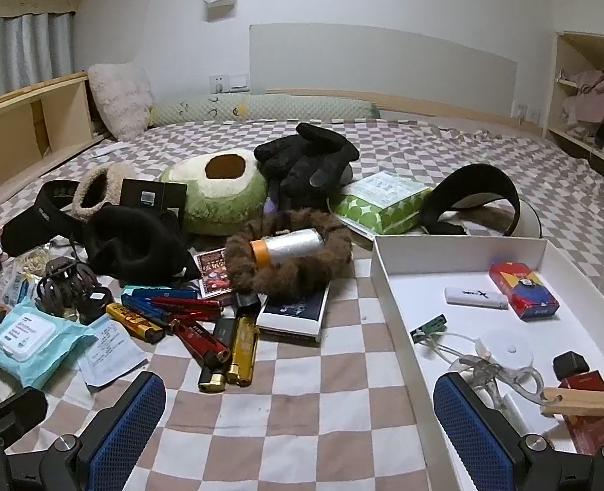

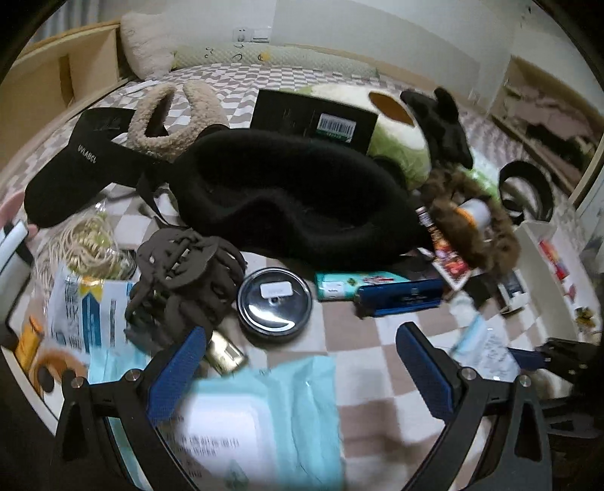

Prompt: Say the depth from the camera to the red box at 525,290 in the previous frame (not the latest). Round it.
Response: 29 centimetres

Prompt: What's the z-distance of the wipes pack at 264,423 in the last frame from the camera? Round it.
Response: 9 centimetres

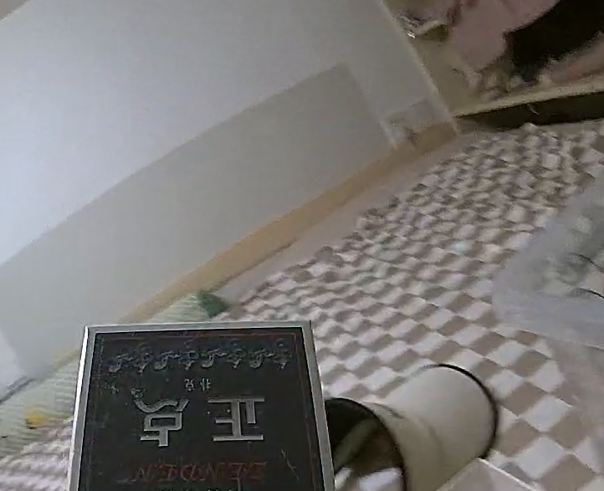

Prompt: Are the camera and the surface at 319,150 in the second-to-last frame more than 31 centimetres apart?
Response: No

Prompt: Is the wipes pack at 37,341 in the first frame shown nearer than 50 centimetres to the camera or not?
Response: Yes

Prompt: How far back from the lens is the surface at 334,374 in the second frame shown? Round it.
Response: 12 centimetres

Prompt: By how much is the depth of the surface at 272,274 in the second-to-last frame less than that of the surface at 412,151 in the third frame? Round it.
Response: 128 centimetres

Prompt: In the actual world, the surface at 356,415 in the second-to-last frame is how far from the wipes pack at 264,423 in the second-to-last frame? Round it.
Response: 6 centimetres

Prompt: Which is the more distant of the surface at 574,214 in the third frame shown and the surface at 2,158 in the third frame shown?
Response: The surface at 2,158 in the third frame shown

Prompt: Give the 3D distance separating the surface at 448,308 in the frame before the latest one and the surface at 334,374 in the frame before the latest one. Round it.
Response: 12 centimetres

